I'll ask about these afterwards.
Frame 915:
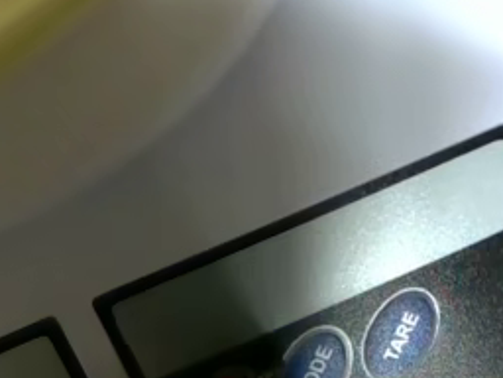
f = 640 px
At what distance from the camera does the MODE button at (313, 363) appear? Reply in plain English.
Close to 9.6 centimeters.
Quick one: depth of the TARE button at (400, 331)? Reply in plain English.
9.7 centimeters or so.
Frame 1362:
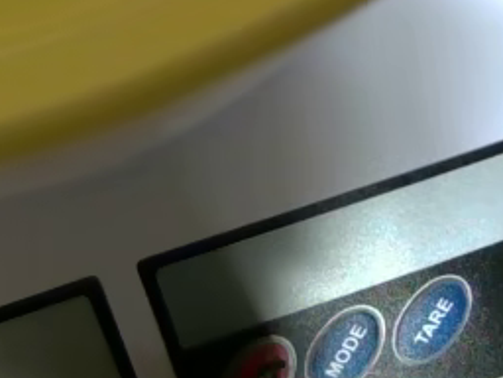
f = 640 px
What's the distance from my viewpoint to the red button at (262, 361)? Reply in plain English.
Looks like 9.4 centimeters.
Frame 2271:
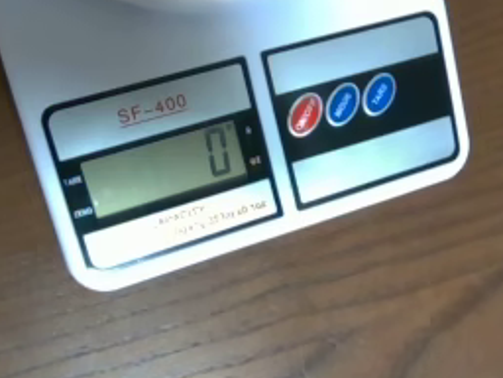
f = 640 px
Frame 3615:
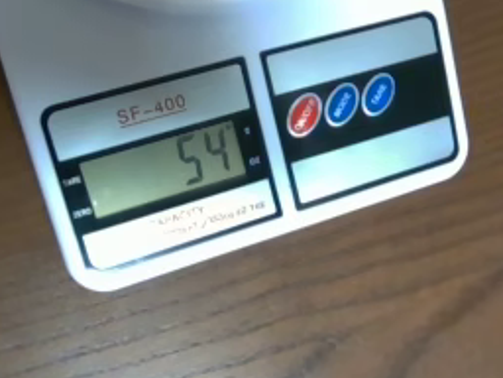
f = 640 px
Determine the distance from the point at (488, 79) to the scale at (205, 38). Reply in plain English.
12.4 centimeters
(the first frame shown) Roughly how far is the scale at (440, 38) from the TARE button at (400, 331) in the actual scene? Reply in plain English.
4.4 centimeters
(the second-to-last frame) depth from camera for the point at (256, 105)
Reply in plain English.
I'd estimate 21.4 centimeters.
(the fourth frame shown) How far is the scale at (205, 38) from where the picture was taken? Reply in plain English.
20.7 centimeters, roughly.
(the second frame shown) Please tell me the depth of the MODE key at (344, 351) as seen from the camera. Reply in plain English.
About 9.7 centimeters from the camera.
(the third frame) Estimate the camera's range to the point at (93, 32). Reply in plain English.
I'd estimate 19.6 centimeters.
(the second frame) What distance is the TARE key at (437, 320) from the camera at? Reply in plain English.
Looks like 9.8 centimeters.
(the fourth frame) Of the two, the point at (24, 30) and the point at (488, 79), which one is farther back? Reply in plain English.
Probably the point at (488, 79).
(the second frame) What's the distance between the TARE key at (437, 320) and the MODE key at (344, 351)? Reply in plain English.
Around 1.5 centimeters, point to point.
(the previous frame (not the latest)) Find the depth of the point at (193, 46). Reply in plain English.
Somewhere near 20.5 centimeters.
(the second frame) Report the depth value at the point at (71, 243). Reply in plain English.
Its depth is about 8.5 centimeters.
